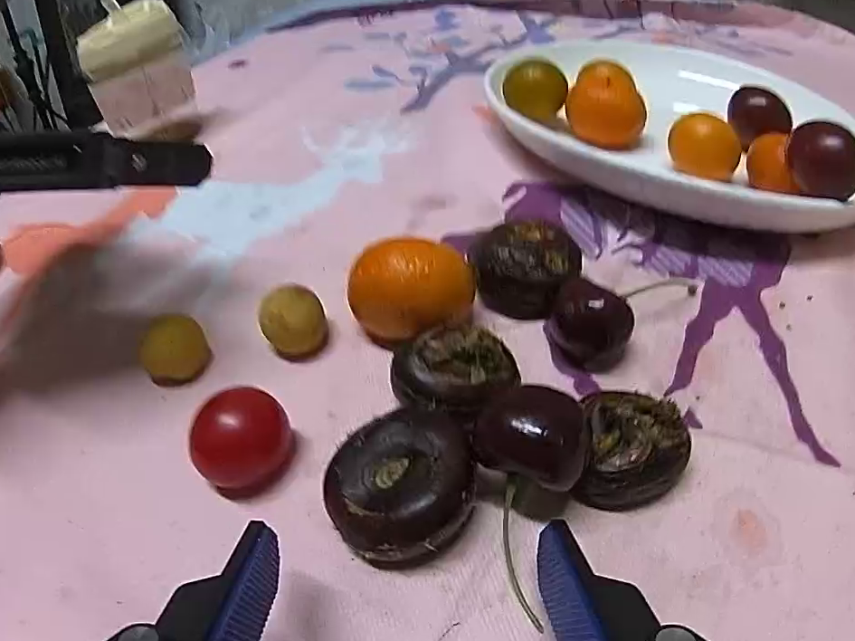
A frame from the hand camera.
<question>To pick up the red tomato @ (240,436), how wide is it across?</question>
<answer>3.2 cm</answer>
<question>If I drew a straight line from the white oval plate @ (850,201) to the red tomato @ (240,436), how long would it be?</question>
<answer>25.9 cm</answer>
